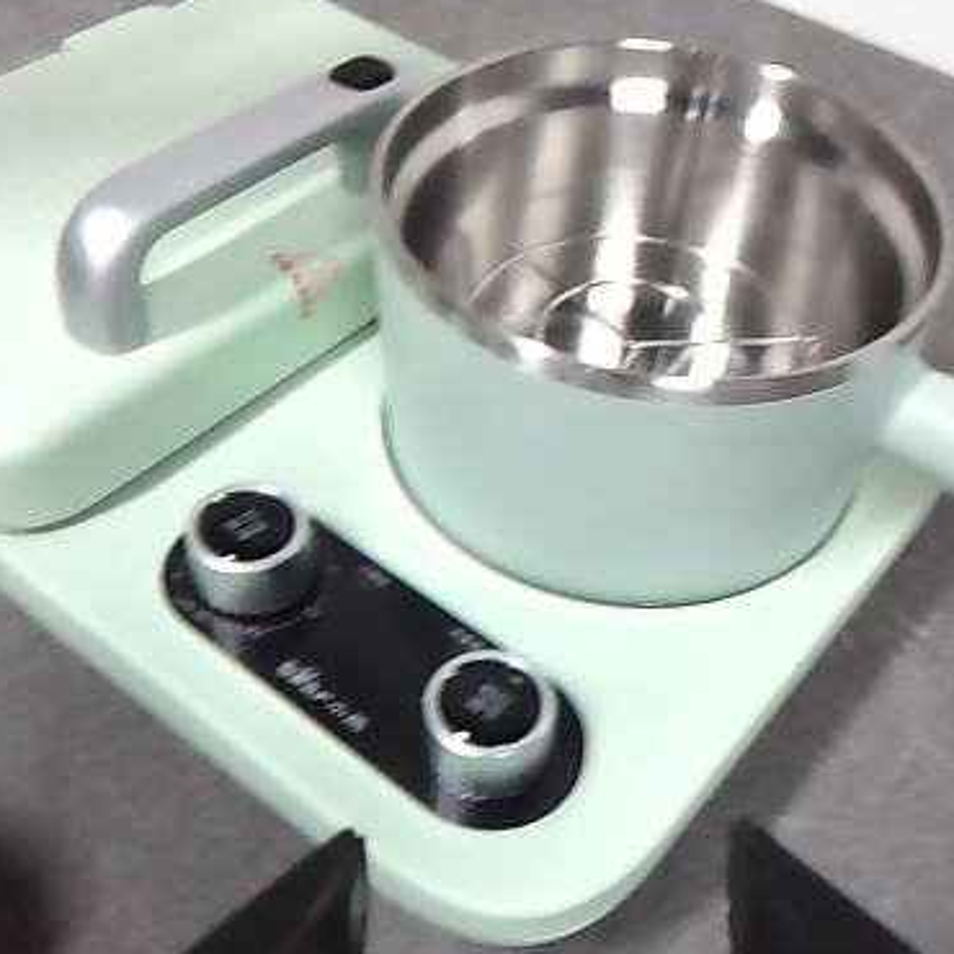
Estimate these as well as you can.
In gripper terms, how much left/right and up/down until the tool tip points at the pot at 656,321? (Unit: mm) Right: 35 millimeters; up: 18 millimeters.
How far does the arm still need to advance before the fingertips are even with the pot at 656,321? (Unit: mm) 266 millimeters.
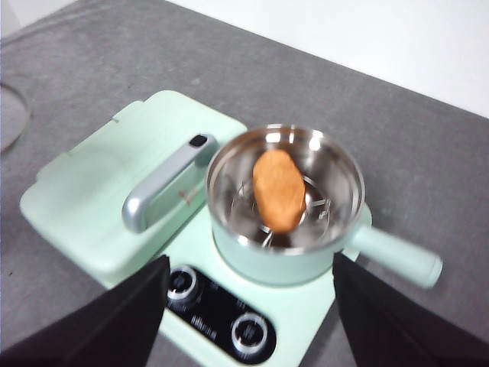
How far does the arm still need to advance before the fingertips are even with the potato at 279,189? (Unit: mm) 208 millimeters.
